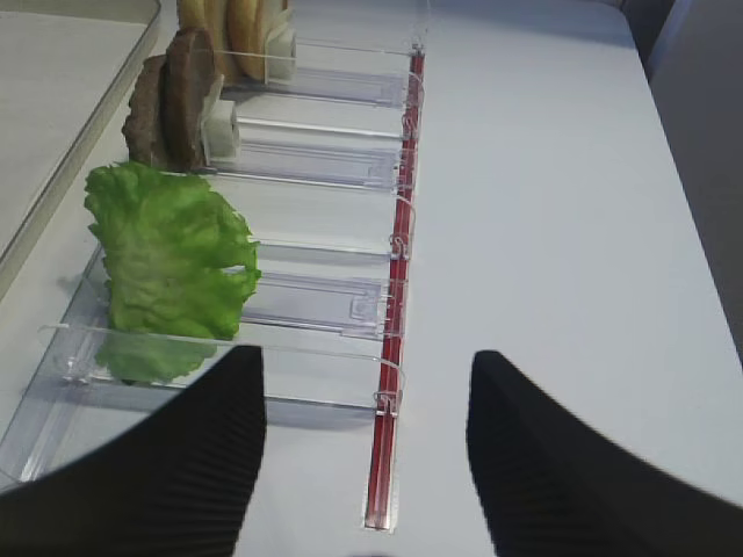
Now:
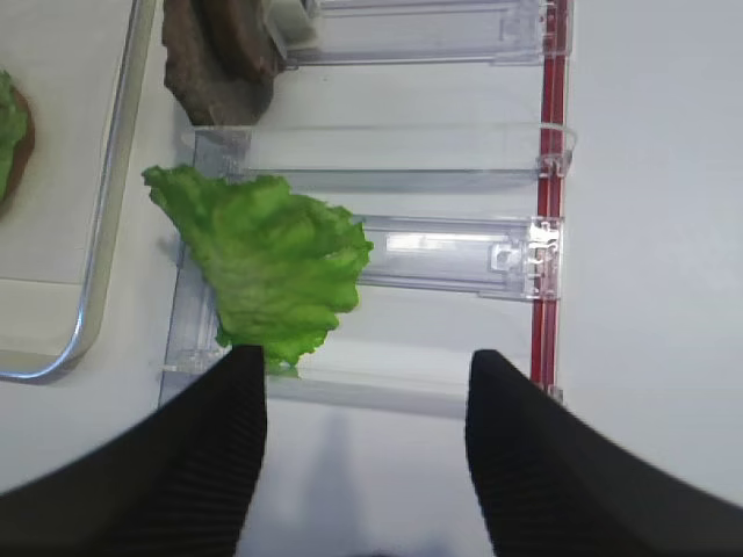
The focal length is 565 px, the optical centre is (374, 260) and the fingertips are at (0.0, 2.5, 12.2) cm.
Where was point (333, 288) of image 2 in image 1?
[221, 307]
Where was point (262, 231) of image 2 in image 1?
[179, 223]
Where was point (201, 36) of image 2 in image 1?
[157, 109]
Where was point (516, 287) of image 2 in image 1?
[370, 330]
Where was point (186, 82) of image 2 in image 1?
[139, 130]
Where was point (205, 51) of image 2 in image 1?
[157, 120]
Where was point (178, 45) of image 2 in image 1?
[141, 106]
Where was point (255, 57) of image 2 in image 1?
[192, 140]
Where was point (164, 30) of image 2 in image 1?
[132, 98]
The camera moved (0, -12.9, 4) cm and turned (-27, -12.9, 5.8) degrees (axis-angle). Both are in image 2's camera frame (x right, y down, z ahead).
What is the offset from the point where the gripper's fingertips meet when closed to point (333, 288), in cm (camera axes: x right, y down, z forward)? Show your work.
In image 1: (221, 307)
Lens distortion: small
Without the rotation = (221, 307) rotated by (27, 12.9, -5.8) degrees = (340, 41)
Shift in y = 41 - 288 = -247 px
Pixels from centre = 41 - 260 = -219 px
Depth = (focal length * move down - pixels from centre * move ahead) / shift = (565 * (-12.9) - (-219) * 4) / (-247) = (-7288.5 - (-876)) / (-247) = -6412.5 / (-247) = 26.0 cm
Right of the camera = (x - centre x) * depth / focal length = (333 - 374) * 26.0 / 565 = -1.9 cm
Down from the camera = (y - centre y) * depth / focal length = (288 - 260) * 26.0 / 565 = 1.3 cm
Offset = (right, down, depth) - fingertips = (-1.9, 1.3, 26.0) - (0.0, 2.5, 12.2) = (-1.9, -1.2, 13.8) cm
Would closing now pinch that exact spot? no
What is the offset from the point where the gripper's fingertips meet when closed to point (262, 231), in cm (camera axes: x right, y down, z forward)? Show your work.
In image 1: (179, 223)
Lens distortion: small
Without the rotation = (179, 223) rotated by (27, 12.9, -5.8) degrees = (280, -49)
Shift in y = -49 - 231 = -280 px
Pixels from centre = -49 - 260 = -309 px
Depth = (focal length * move down - pixels from centre * move ahead) / shift = (565 * (-12.9) - (-309) * 4) / (-280) = (-7288.5 - (-1236)) / (-280) = -6052.5 / (-280) = 21.6 cm
Right of the camera = (x - centre x) * depth / focal length = (262 - 374) * 21.6 / 565 = -4.3 cm
Down from the camera = (y - centre y) * depth / focal length = (231 - 260) * 21.6 / 565 = -1.1 cm
Offset = (right, down, depth) - fingertips = (-4.3, -1.1, 21.6) - (0.0, 2.5, 12.2) = (-4.3, -3.6, 9.4) cm
Would closing now pinch that exact spot? no
